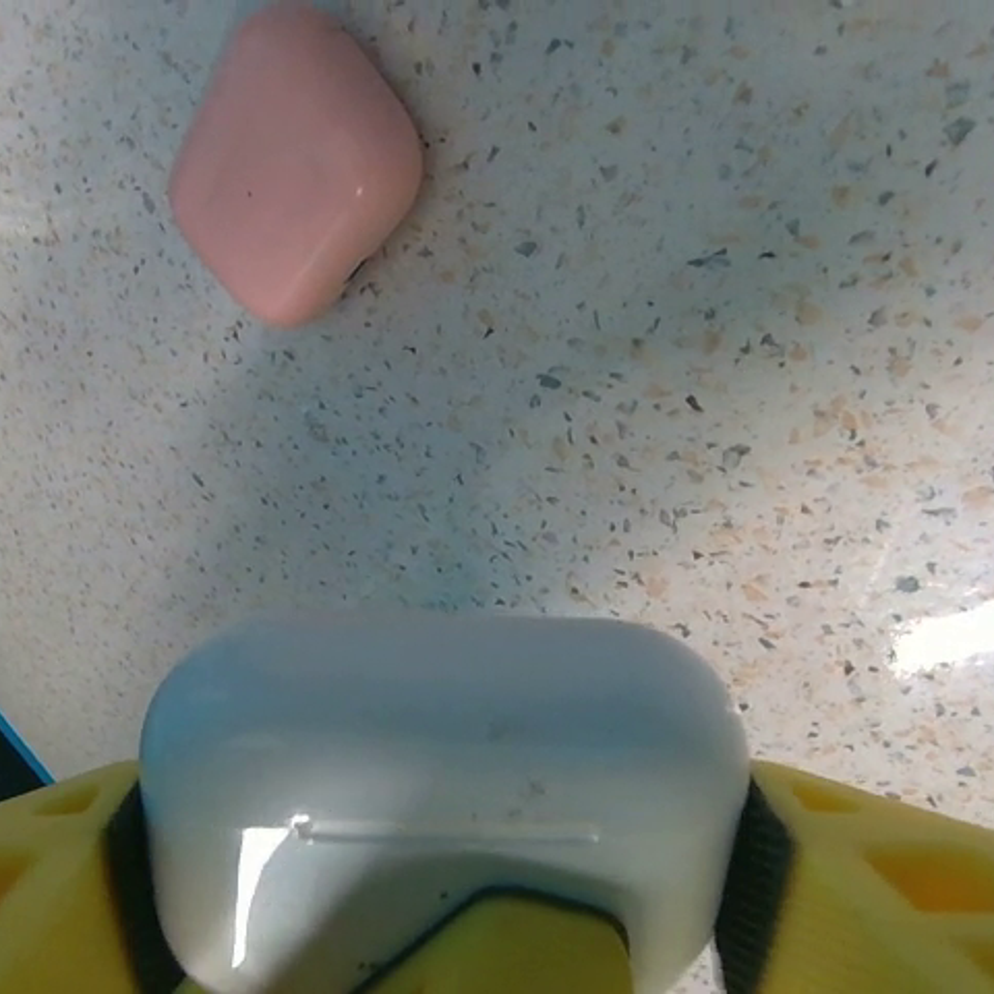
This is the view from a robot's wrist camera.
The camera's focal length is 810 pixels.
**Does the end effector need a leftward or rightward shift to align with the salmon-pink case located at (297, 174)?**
Left

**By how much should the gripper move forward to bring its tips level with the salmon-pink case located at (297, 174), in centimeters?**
9 centimeters

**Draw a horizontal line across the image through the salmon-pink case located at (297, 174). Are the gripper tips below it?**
Yes

